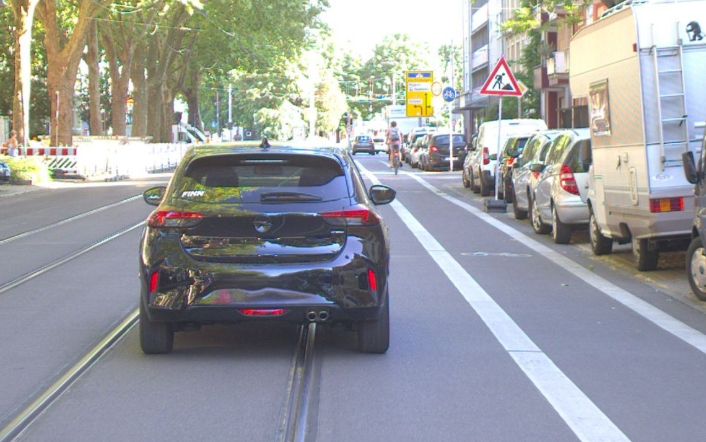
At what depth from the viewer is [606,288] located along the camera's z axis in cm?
2100

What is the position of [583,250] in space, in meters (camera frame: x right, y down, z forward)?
(3.00, 0.37, 27.61)

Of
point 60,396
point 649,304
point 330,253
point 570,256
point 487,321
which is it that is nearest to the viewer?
point 60,396

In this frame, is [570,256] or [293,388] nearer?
[293,388]

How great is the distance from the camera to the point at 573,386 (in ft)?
42.4

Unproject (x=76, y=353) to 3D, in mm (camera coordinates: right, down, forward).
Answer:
(-1908, 908, 14663)

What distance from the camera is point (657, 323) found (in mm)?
17488

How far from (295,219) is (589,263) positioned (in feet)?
40.3

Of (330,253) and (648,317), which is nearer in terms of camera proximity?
(330,253)

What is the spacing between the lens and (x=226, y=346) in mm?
13587

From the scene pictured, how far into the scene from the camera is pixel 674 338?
1630 cm

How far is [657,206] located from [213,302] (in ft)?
32.8

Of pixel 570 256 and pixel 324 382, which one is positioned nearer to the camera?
pixel 324 382

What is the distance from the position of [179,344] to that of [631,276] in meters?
9.98

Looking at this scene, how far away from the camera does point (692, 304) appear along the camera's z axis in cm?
1953

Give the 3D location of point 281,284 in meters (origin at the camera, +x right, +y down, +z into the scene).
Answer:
(-0.45, 0.40, 13.45)

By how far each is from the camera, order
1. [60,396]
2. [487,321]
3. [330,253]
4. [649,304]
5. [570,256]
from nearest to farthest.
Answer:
[60,396]
[330,253]
[487,321]
[649,304]
[570,256]

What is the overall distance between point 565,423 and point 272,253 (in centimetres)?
288

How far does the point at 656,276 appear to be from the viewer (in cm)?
2310

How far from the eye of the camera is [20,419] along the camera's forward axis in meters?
11.3

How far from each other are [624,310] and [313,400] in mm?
6935

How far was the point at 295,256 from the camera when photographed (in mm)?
13563

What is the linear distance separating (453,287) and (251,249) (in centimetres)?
723
